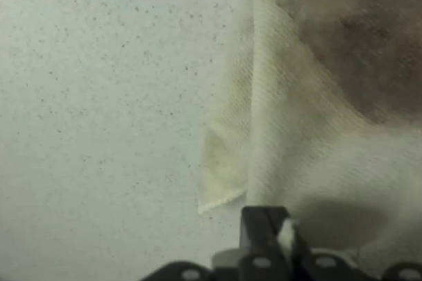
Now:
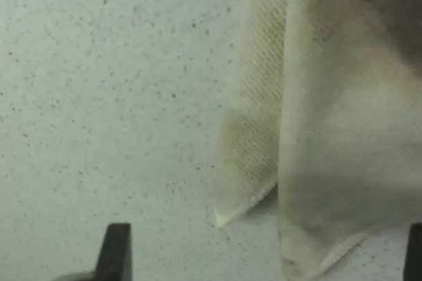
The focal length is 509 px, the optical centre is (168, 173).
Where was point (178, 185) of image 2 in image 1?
[174, 177]
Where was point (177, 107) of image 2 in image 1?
[174, 122]
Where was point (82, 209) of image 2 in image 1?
[101, 189]
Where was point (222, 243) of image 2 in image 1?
[206, 221]
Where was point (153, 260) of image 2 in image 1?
[154, 230]
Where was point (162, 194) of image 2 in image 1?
[161, 182]
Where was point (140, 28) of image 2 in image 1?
[148, 66]
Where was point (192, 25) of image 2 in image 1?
[185, 68]
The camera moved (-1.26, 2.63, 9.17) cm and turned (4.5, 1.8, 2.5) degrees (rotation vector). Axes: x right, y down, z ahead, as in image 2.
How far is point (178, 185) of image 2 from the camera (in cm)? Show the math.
Same point in image 1: (174, 177)
Lens distortion: small
Corrected for the turn = (174, 177) rotated by (-4.5, -1.8, -2.5) degrees = (159, 217)
Parallax in y = 217 - 185 = 32 px
Pixels from centre = 217 - 173 = 44 px
Depth = (focal length · move down - pixels from centre · move ahead) / parallax = (509 · 2.63 - 44 · 9.17) / 32 = (1338.67 - 403.48) / 32 = 935.19 / 32 = 29.2 cm
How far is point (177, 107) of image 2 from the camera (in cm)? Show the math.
Same point in image 1: (174, 122)
Lens distortion: small
Corrected for the turn = (174, 122) rotated by (-4.5, -1.8, -2.5) degrees = (157, 162)
Parallax in y = 162 - 107 = 55 px
Pixels from centre = 162 - 173 = -11 px
Depth = (focal length · move down - pixels from centre · move ahead) / parallax = (509 · 2.63 - (-11) · 9.17) / 55 = (1338.67 - (-100.87)) / 55 = 1439.54 / 55 = 26.2 cm
